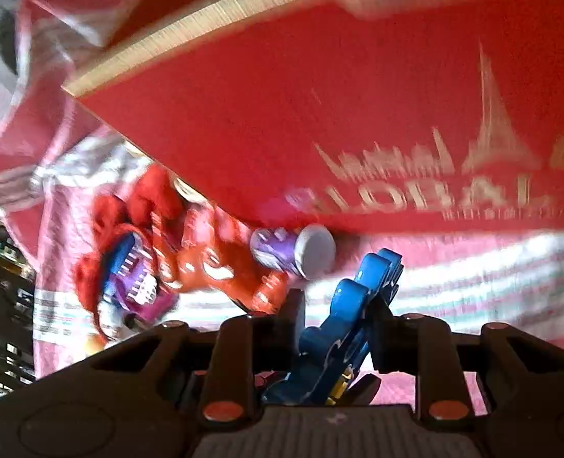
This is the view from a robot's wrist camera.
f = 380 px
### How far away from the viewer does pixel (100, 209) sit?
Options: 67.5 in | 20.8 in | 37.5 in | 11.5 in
20.8 in

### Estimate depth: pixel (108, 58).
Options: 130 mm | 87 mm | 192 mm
192 mm

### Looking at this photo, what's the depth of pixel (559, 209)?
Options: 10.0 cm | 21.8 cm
21.8 cm

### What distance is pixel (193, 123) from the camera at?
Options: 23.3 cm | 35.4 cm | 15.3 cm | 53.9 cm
23.3 cm

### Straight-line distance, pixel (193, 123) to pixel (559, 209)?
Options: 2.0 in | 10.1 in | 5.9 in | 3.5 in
10.1 in

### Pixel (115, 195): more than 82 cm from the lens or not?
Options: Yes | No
No

